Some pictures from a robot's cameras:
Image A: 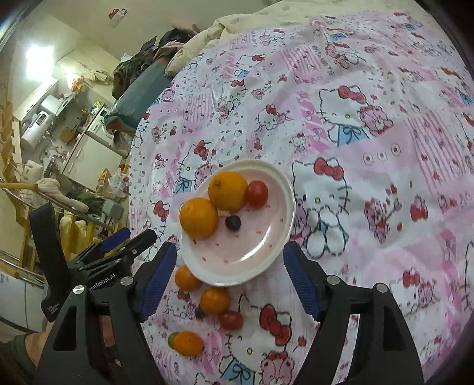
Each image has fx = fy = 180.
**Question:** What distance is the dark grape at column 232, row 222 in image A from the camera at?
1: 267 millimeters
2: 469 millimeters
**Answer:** 1

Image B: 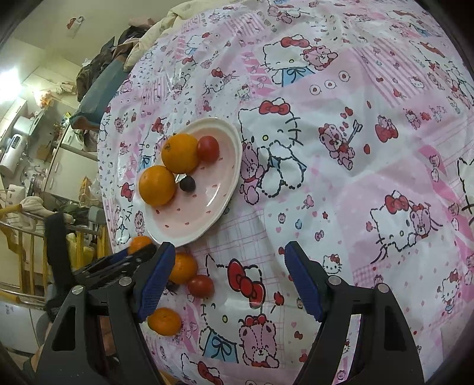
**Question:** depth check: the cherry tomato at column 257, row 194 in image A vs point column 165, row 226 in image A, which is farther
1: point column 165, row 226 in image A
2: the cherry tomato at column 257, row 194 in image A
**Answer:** 1

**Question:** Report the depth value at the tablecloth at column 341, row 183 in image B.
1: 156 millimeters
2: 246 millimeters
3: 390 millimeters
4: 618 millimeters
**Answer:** 1

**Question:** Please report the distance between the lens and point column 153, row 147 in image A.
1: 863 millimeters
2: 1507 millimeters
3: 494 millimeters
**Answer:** 3

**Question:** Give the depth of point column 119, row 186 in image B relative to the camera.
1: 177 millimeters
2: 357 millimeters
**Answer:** 2

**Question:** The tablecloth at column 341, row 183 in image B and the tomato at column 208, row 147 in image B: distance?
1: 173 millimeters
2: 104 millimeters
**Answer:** 1

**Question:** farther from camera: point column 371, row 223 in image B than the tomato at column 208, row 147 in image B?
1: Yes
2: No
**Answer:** 2

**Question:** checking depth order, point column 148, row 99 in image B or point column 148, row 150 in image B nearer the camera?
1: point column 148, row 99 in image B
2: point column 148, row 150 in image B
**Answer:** 2

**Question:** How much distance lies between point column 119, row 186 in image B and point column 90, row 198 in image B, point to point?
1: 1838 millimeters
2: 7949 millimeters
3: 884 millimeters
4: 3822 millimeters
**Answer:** 1

